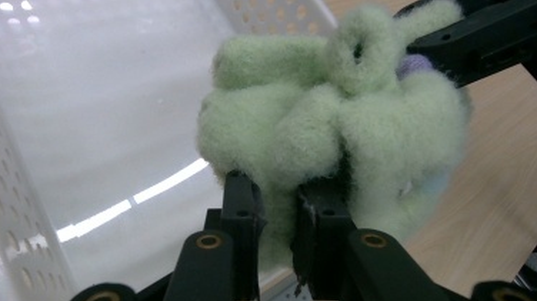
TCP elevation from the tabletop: 10.4 cm
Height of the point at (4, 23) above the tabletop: 0.0 cm
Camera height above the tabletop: 20.3 cm
